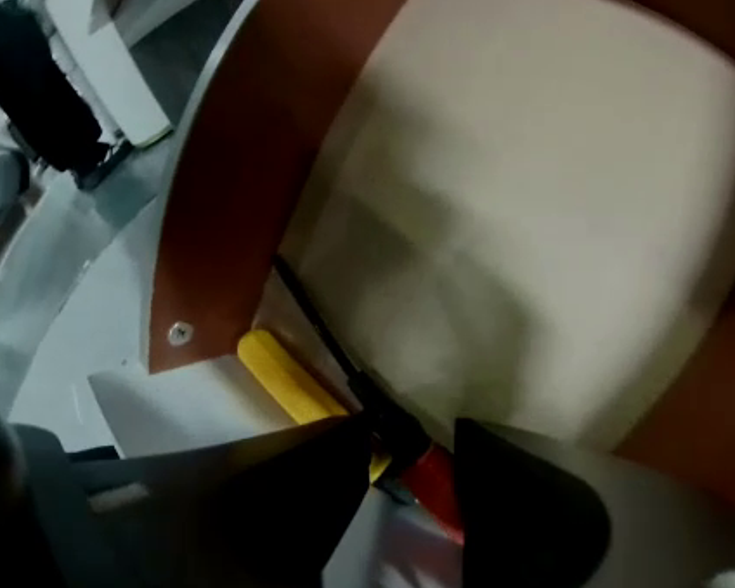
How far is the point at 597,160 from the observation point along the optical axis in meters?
0.055

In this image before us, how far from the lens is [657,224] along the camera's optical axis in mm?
48

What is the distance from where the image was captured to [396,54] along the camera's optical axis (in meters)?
0.083

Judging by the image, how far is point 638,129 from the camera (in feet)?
0.151

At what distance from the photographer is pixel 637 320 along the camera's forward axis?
5.4cm

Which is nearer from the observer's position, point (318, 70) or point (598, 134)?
point (598, 134)

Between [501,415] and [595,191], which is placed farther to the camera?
[501,415]

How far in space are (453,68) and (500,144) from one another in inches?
1.43

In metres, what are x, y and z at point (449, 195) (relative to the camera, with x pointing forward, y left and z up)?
(0.081, -0.027, 0.033)

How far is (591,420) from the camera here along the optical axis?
0.063 metres

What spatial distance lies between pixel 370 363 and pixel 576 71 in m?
0.132

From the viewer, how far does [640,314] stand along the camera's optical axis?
54mm

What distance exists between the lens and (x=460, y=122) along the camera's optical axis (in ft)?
0.247

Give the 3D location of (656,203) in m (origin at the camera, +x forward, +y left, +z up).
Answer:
(0.047, -0.085, 0.028)

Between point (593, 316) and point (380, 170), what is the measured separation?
3.50 inches

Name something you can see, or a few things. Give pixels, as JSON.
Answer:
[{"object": "open drawer", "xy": [238, 170]}]

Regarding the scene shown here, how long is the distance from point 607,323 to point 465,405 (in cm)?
5.6
